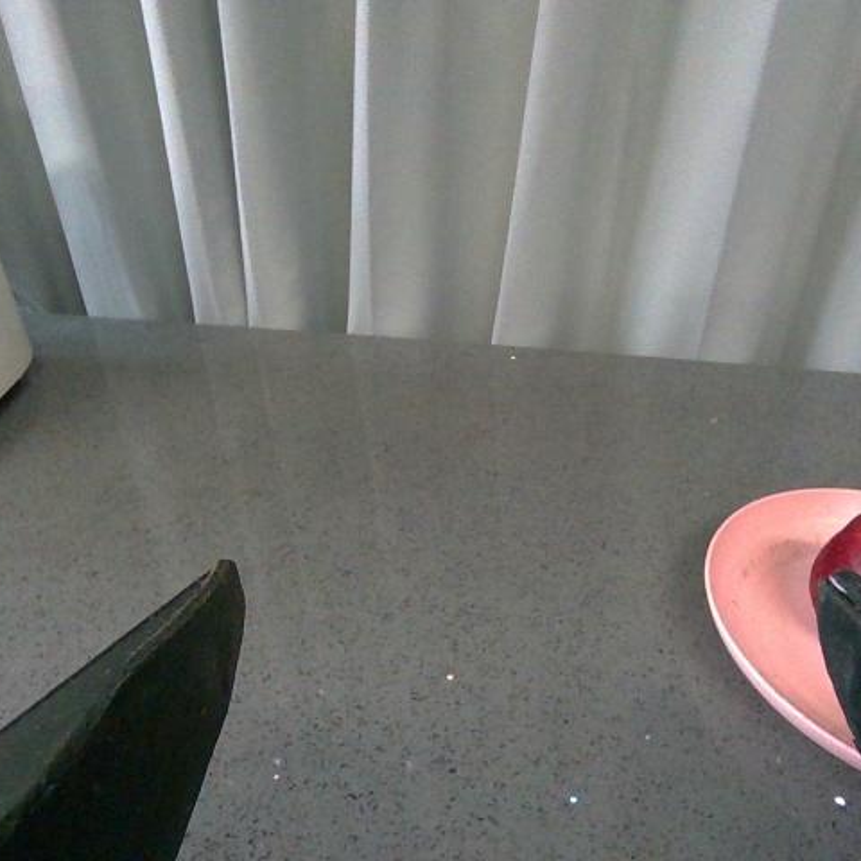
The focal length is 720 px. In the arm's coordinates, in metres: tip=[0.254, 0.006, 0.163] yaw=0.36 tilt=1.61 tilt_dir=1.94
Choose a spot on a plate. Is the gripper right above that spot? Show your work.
Plate: at (756, 601)
Spot straight below the gripper: below the image
Error right in the image ~ 0.175 m
Error up in the image ~ 0.256 m
Image right, in the arm's axes = (cos(yaw), sin(yaw)) = (cos(0.36), sin(0.36)) = (0.936, 0.352)
Image up, in the arm's axes = (-sin(yaw), cos(yaw)) = (-0.352, 0.936)
Move = error right * image right + error up * image up = 0.175 * (0.936, 0.352) + 0.256 * (-0.352, 0.936) = (0.074, 0.301) m
Target = tip + move = (0.254, 0.006) + (0.074, 0.301) = (0.328, 0.307) m
Distance to move = sqrt(0.074**2 + 0.301**2) = 0.310 m
Lined up (within 0.02 m)? 0.310 >= 0.02, so no
